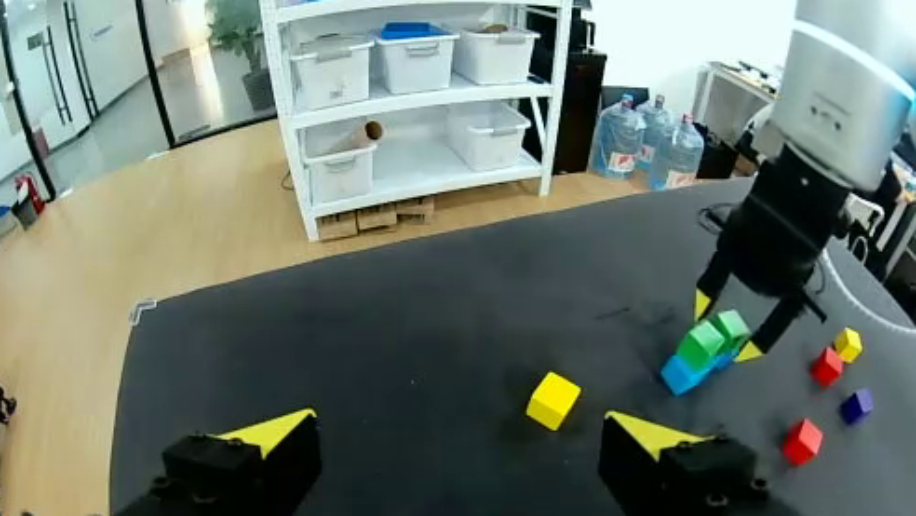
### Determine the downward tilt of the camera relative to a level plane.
approx. 42 deg

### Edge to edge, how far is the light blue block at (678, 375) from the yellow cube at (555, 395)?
approx. 99mm

